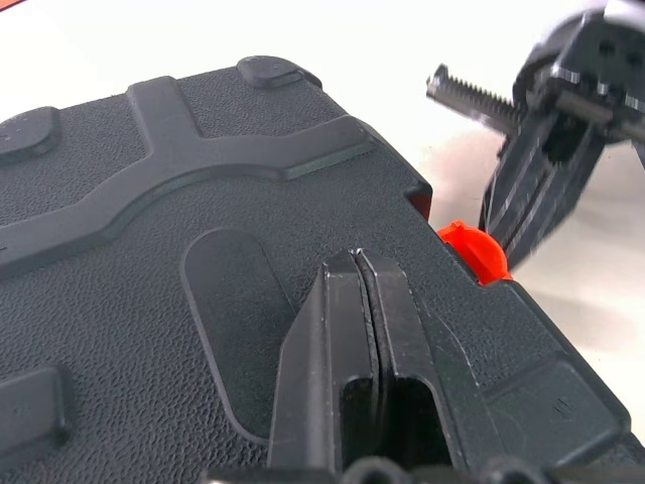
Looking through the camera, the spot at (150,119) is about 13.7 cm away.
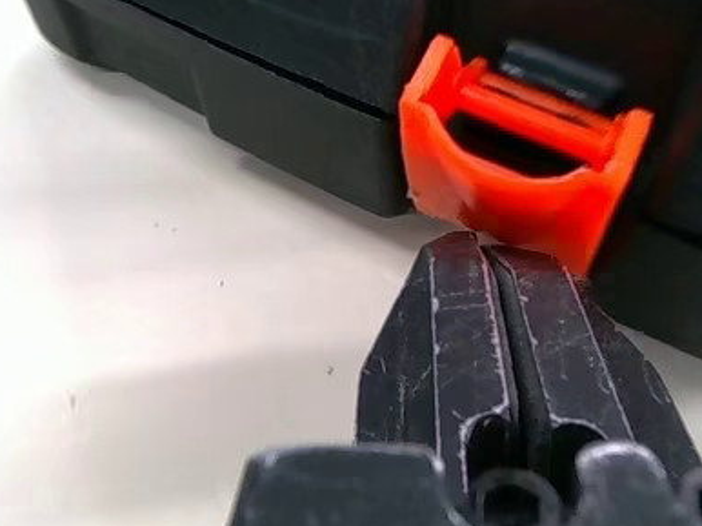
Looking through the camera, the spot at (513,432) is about 6.2 cm away.
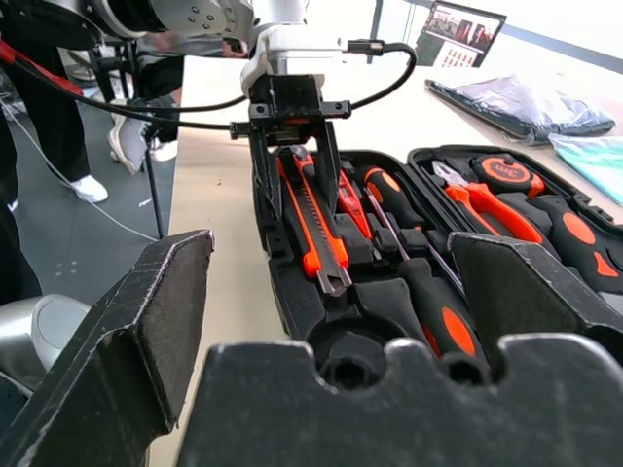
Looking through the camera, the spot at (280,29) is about 23.7 cm away.
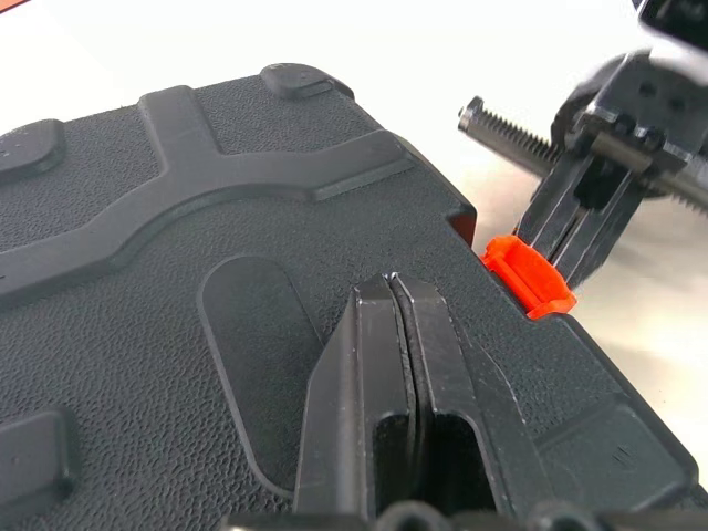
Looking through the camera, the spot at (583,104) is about 14.7 cm away.
